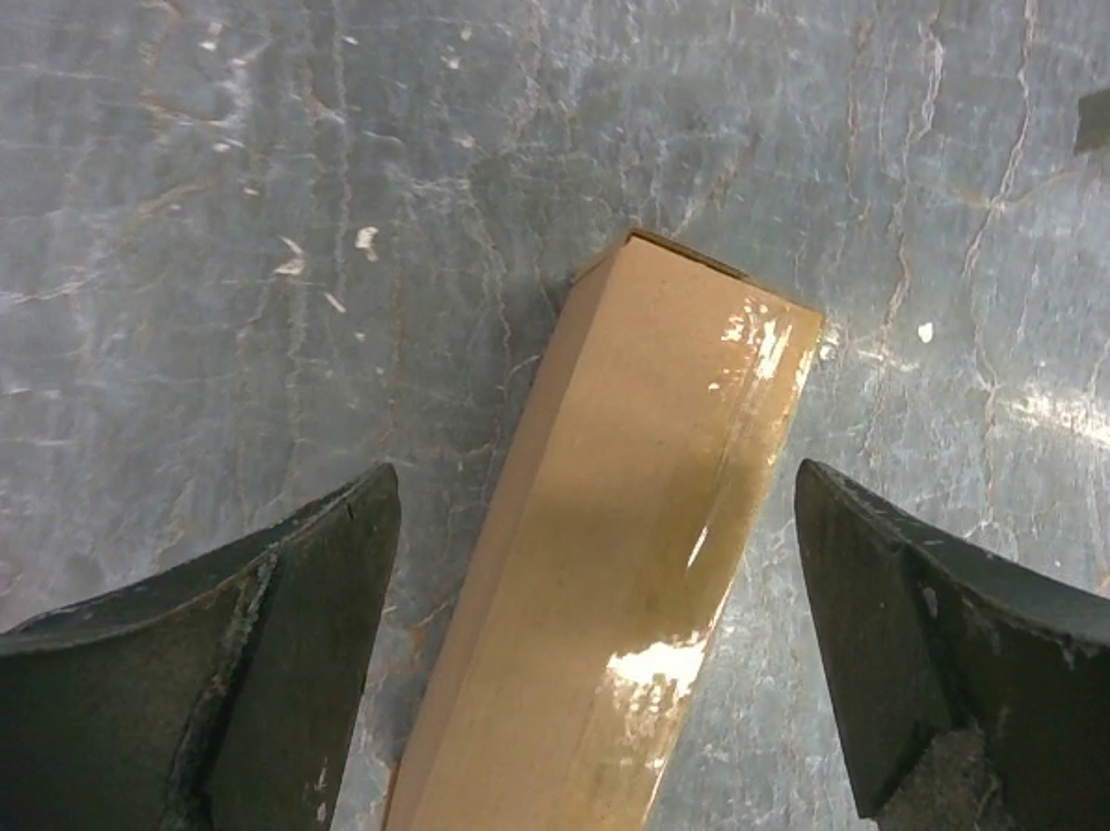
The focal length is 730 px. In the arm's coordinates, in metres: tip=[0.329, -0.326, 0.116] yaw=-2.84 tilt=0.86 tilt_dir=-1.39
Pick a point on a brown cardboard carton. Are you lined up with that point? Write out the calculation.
Brown cardboard carton: pixel (634, 480)
Going straight down, the gripper lands at: (589, 479)
Error right in the image ≈ 0.010 m
Error up in the image ≈ 0.000 m
Image right, in the arm's axes = (cos(yaw), sin(yaw)) = (cos(-2.84), sin(-2.84)) = (-0.955, -0.297)
Image up, in the arm's axes = (-sin(yaw), cos(yaw)) = (0.297, -0.955)
Move = error right × image right + error up × image up = 0.010 × (-0.955, -0.297) + 0.000 × (0.297, -0.955) = (-0.010, -0.003) m
Goal = tip + move = (0.329, -0.326) + (-0.010, -0.003) = (0.319, -0.329) m
Length of the move = √((-0.010)² + (-0.003)²) = 0.010 m
Lined up (within 0.02 m)? 0.010 < 0.02, so yes
